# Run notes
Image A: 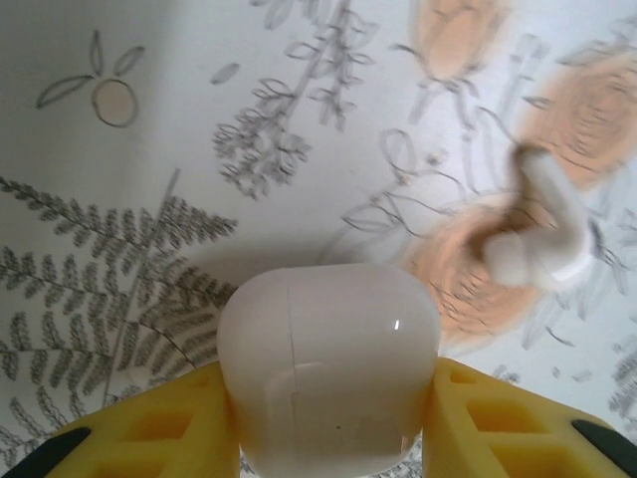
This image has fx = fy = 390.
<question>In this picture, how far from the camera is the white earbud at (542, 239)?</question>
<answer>0.085 metres</answer>
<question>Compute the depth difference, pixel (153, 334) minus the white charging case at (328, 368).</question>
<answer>0.028 metres</answer>
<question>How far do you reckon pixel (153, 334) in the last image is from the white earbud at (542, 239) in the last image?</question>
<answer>0.094 metres</answer>
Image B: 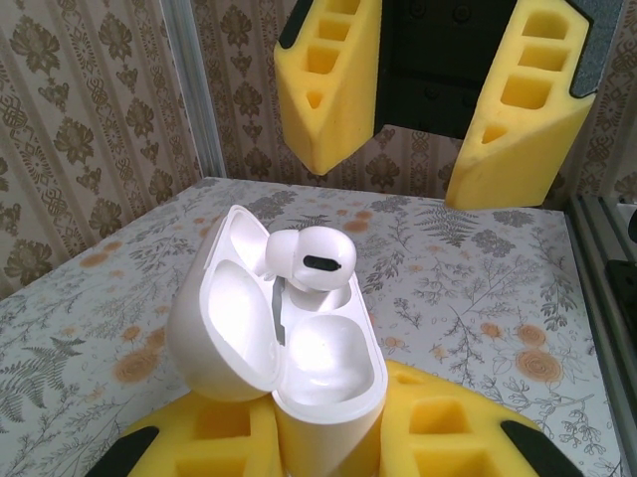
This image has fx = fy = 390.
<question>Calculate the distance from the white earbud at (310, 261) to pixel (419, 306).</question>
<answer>0.386 metres</answer>
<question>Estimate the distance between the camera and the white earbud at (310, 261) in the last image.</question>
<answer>0.088 metres</answer>
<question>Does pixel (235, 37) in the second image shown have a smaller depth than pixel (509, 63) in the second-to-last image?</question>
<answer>no</answer>
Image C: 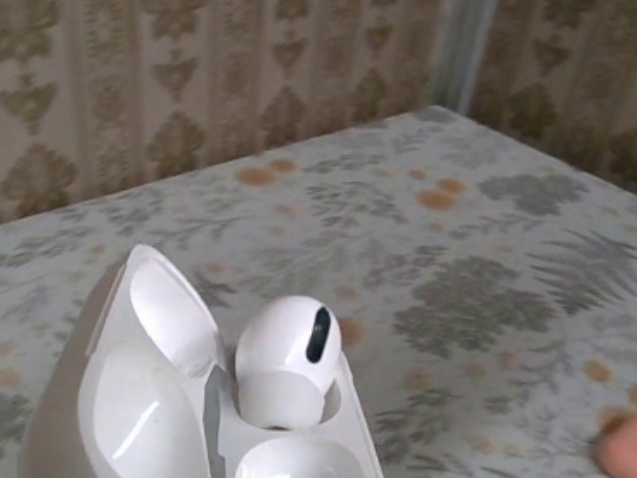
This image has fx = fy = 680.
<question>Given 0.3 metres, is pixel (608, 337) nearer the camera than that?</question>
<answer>no</answer>
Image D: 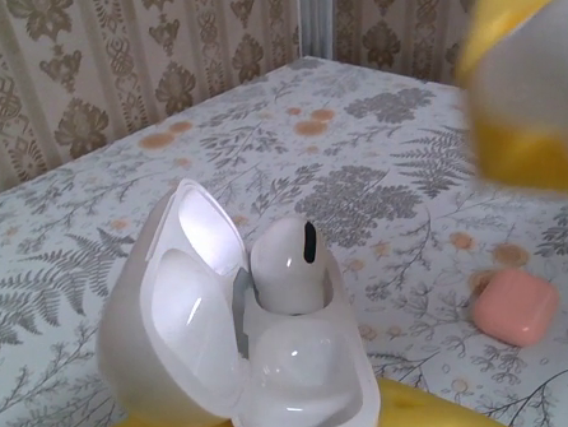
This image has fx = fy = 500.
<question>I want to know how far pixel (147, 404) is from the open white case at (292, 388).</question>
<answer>0.022 metres</answer>
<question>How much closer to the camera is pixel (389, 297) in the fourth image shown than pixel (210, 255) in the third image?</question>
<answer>0.201 metres</answer>
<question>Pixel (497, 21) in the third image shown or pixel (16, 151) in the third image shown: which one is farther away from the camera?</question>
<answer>pixel (497, 21) in the third image shown</answer>
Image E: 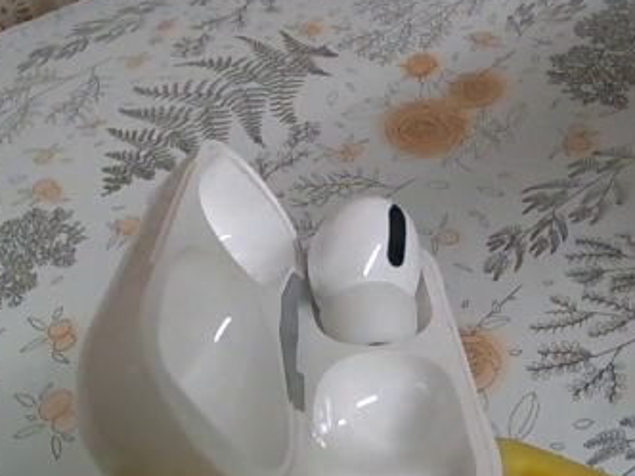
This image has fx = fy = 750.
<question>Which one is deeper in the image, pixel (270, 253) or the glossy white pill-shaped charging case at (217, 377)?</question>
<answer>pixel (270, 253)</answer>
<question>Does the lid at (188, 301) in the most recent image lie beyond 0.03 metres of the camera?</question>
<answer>yes</answer>
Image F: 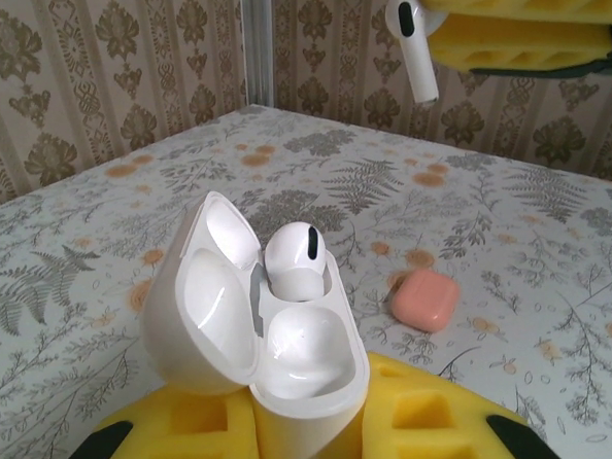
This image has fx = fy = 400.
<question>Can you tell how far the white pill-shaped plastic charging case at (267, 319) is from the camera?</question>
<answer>0.079 metres</answer>
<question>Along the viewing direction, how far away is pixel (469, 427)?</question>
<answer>0.060 metres</answer>
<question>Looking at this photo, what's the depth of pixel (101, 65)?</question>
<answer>0.530 metres</answer>
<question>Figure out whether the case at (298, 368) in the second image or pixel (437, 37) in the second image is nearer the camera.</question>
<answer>the case at (298, 368) in the second image</answer>
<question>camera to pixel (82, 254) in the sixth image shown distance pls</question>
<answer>0.382 metres</answer>
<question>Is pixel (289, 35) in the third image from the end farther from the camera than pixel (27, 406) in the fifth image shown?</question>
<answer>yes</answer>
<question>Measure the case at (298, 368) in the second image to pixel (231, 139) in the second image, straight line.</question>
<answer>0.847 metres</answer>
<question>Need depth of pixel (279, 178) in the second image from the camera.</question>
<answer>0.866 metres</answer>
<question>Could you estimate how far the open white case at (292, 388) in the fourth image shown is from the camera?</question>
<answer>0.072 metres</answer>
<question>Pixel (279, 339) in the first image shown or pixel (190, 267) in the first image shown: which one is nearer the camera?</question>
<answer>pixel (279, 339) in the first image shown</answer>
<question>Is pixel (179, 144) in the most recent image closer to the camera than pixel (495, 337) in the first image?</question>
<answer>no</answer>
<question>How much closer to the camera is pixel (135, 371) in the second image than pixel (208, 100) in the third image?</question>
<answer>0.278 metres</answer>
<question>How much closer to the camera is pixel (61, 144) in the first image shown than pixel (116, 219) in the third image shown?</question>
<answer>0.512 metres</answer>
